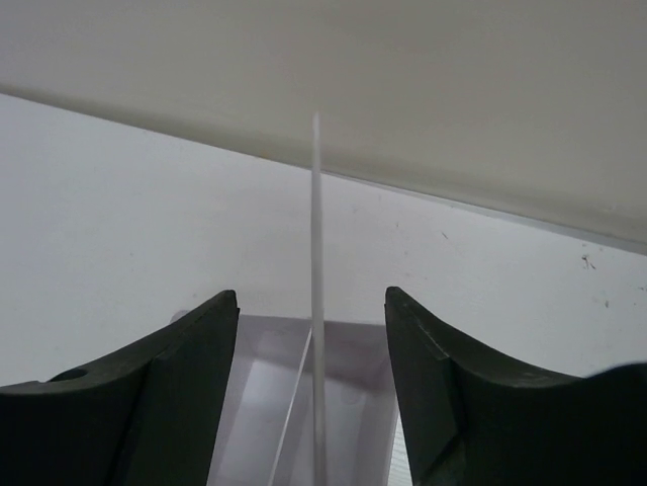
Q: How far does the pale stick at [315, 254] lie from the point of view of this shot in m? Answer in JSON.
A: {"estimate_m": 0.367}
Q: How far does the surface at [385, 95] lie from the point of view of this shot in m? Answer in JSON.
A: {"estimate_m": 0.329}
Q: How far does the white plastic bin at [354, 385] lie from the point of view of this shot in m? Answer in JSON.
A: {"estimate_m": 0.304}
